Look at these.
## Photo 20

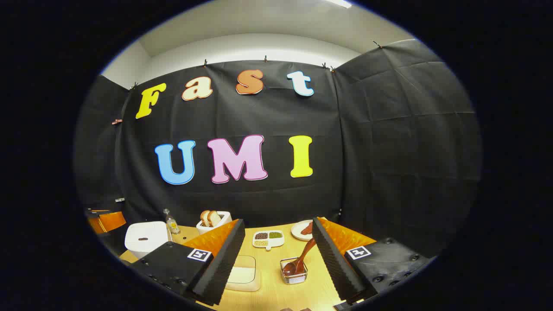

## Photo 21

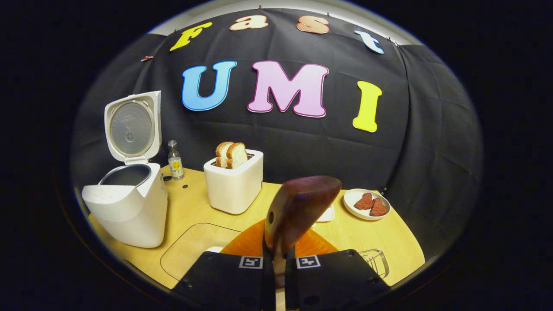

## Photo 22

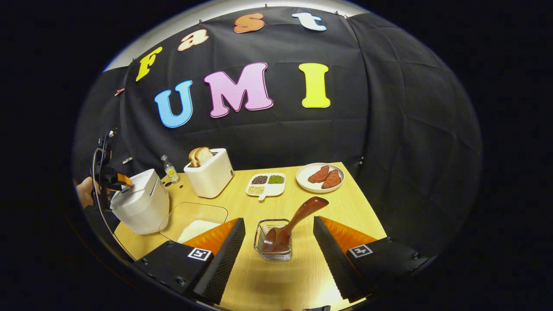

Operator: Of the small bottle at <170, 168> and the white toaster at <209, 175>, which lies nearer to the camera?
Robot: the white toaster
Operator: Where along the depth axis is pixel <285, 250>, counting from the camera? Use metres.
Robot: 0.208 m
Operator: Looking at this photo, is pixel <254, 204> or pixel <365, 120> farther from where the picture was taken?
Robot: pixel <365, 120>
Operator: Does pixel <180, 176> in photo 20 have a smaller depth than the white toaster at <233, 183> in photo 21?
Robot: nope
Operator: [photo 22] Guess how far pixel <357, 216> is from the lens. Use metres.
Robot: 0.325 m
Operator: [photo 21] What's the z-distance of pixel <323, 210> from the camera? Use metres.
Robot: 0.065 m
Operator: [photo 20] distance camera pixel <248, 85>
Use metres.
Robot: 0.837 m
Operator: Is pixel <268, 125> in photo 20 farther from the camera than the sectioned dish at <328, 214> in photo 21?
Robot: yep
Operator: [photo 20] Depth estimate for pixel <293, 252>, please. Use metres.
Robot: 0.460 m
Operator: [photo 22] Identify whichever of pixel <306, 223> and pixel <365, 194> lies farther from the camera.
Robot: pixel <365, 194>
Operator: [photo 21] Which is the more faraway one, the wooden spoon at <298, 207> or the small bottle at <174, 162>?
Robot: the small bottle
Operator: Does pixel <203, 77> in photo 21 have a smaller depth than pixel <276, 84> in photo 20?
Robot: yep
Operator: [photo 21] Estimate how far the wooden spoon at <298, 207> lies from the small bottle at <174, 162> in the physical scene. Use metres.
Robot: 0.591 m
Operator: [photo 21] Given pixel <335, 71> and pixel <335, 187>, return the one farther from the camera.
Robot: pixel <335, 71>
